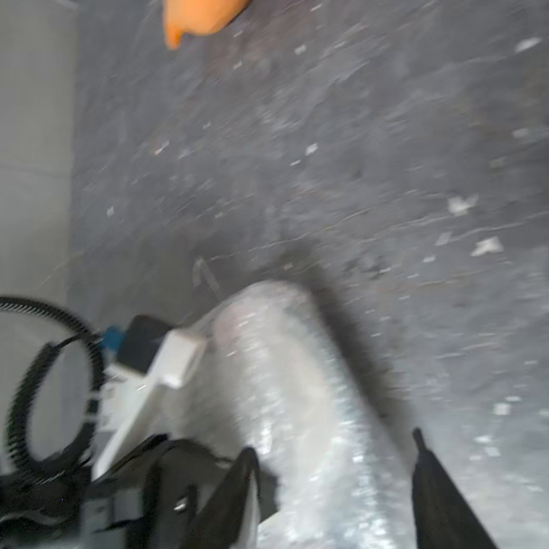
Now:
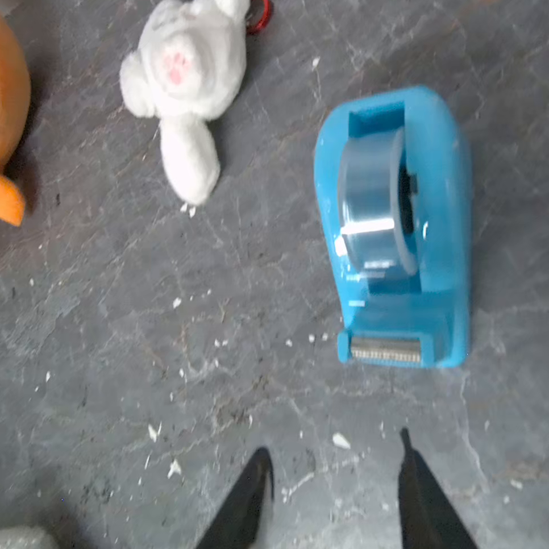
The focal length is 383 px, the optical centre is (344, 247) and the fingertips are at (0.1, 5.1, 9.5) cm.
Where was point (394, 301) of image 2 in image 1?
out of view
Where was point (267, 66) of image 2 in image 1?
out of view
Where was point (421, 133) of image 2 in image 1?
out of view
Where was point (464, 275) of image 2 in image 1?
out of view
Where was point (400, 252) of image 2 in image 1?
out of view
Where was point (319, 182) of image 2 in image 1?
out of view
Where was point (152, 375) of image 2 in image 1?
[467, 138]
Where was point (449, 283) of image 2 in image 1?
out of view
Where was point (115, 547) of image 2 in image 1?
[383, 324]
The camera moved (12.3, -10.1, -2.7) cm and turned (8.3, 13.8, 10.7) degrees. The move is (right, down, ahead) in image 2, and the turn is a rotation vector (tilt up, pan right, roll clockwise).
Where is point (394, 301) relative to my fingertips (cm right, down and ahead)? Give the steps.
Same point in image 1: out of view, so can't triangulate
Estimated depth ≈ 14.7 cm
Right of the camera ≈ 2.0 cm
Down from the camera ≈ 1.9 cm
From the fingertips = (right, down, depth) − fingertips = (2.0, 1.9, 14.7) − (0.1, 5.1, 9.5) = (1.9, -3.2, 5.2) cm
Would the fingertips close on that exact spot? no
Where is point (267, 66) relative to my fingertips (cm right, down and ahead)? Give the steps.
Same point in image 1: out of view, so can't triangulate
Estimated depth ≈ 21.1 cm
Right of the camera ≈ -4.2 cm
Down from the camera ≈ -9.3 cm
From the fingertips = (right, down, depth) − fingertips = (-4.2, -9.3, 21.1) − (0.1, 5.1, 9.5) = (-4.3, -14.4, 11.6) cm
Would the fingertips close on that exact spot? no
